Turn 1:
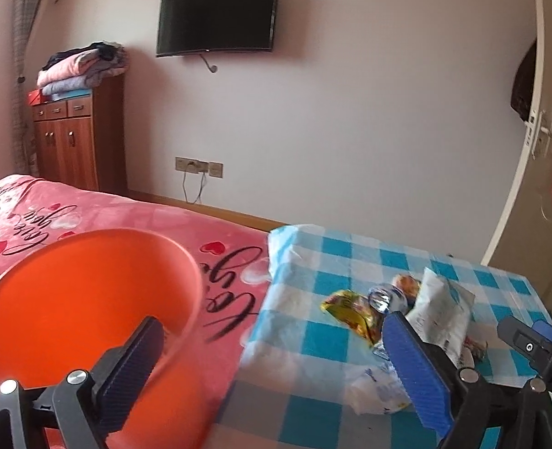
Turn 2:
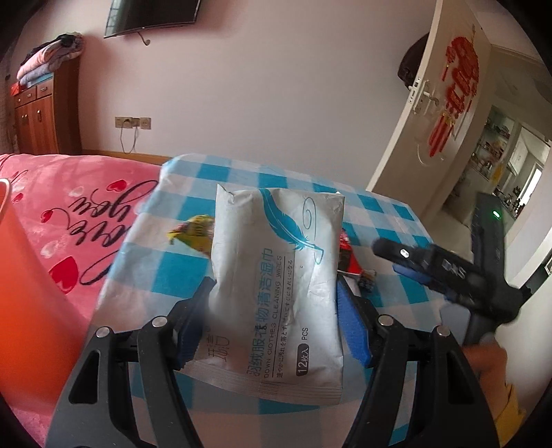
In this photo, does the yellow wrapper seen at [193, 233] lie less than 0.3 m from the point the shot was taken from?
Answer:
yep
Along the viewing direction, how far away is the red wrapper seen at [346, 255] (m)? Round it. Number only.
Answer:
0.2
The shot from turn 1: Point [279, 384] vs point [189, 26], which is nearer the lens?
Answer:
point [279, 384]
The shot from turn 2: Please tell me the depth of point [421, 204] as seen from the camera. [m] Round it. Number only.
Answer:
1.4
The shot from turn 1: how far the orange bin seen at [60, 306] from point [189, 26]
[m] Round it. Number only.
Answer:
1.6
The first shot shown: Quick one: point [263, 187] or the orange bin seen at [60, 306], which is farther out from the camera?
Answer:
point [263, 187]
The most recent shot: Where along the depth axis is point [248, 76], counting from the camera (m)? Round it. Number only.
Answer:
1.1
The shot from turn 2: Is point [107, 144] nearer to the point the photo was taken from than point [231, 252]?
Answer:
nope
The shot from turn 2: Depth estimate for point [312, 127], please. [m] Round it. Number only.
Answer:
1.3
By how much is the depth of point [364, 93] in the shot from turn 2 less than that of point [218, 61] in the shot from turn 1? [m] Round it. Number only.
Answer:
0.3
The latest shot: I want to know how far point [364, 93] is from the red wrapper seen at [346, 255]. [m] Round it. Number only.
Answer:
1.3
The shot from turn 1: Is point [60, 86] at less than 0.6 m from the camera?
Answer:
nope
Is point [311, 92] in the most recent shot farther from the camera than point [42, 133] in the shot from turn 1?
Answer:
nope
